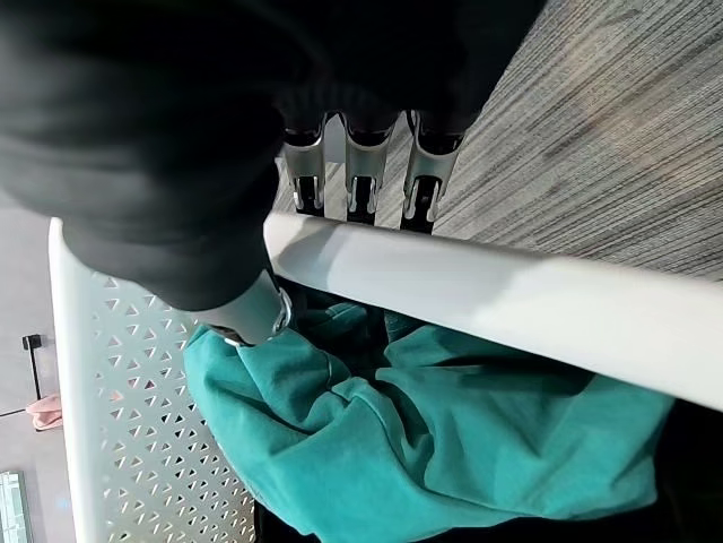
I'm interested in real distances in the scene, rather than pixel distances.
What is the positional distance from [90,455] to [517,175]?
0.83m

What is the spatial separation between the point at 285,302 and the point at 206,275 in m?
0.04

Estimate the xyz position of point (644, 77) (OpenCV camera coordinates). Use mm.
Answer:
(486, -341, 572)

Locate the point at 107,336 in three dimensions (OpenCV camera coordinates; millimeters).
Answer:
(-101, 20, 154)

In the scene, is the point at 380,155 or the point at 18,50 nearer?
the point at 18,50

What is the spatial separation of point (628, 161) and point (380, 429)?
72.5 centimetres

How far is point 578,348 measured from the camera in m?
0.07

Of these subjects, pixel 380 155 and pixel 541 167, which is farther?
pixel 541 167

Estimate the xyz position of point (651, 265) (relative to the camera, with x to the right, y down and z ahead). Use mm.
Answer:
(520, -40, 605)

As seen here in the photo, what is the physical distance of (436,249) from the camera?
0.272 feet

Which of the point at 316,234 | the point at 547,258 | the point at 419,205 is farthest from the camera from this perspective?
the point at 419,205

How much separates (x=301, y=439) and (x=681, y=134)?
2.433 ft

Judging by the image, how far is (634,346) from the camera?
64 mm

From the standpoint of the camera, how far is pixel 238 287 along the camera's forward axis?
77 mm

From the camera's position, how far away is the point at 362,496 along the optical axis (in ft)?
0.37

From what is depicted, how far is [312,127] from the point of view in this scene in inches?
4.17

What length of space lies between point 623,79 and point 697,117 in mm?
129

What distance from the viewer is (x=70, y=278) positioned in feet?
0.46

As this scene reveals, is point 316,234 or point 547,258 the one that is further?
point 316,234

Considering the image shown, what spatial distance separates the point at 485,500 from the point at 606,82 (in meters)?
0.77

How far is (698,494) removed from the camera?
0.12 meters

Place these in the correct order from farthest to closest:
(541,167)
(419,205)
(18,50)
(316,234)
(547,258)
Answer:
(541,167), (419,205), (316,234), (547,258), (18,50)

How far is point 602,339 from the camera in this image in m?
0.07
